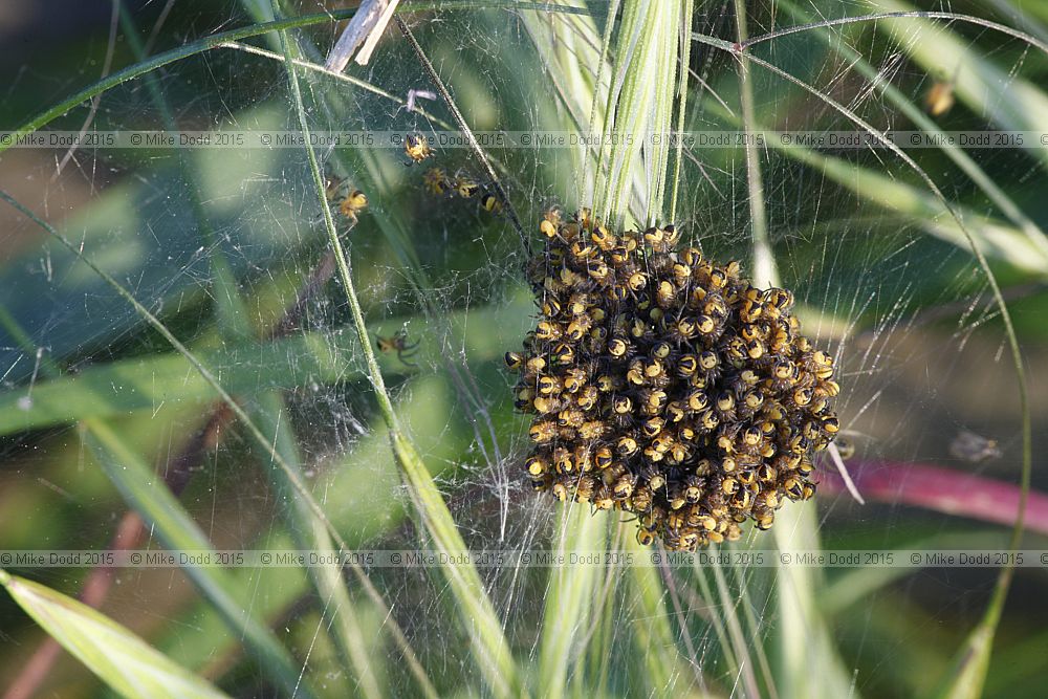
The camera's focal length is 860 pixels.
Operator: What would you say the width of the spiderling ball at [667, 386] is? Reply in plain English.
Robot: Just about 2.5cm.
